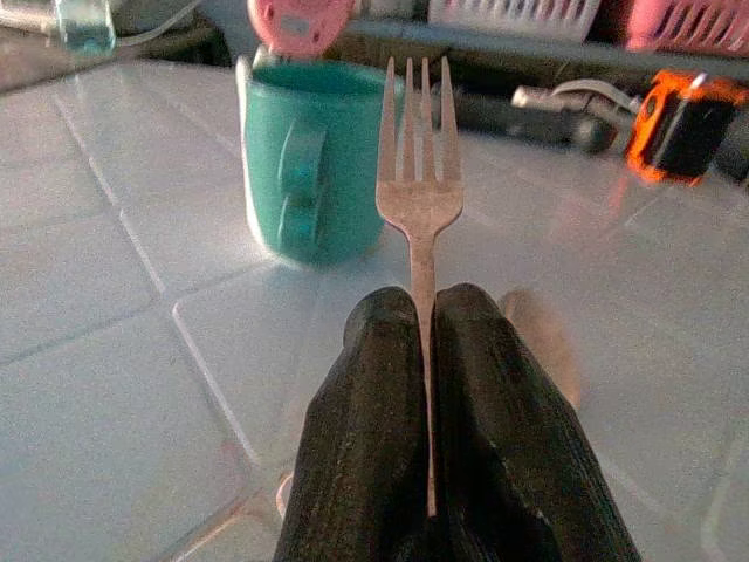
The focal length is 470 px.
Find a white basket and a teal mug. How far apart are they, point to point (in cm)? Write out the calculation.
White basket: pixel (565, 20), depth ≈ 61.3 cm
Teal mug: pixel (310, 114), depth ≈ 20.2 cm
Offset across the image ≈ 37.9 cm
Depth offset = 61.3 - 20.2 = 41.1 cm
Straight-line distance = √(offset across the image² + depth offset²) = √(37.9² + 41.1²) = 55.9 cm
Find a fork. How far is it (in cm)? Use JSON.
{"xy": [423, 205], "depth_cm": 12.5}
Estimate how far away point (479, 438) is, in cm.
6.0
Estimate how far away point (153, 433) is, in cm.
16.6
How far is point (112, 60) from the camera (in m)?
0.669
